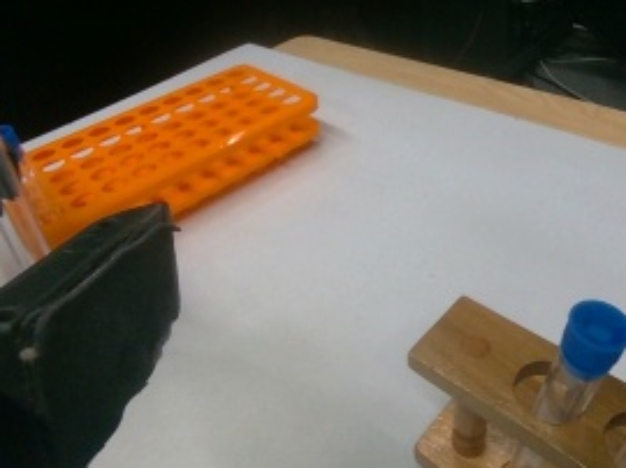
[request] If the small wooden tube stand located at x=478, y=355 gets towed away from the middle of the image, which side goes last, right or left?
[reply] left
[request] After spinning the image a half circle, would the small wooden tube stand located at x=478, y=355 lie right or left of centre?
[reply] left
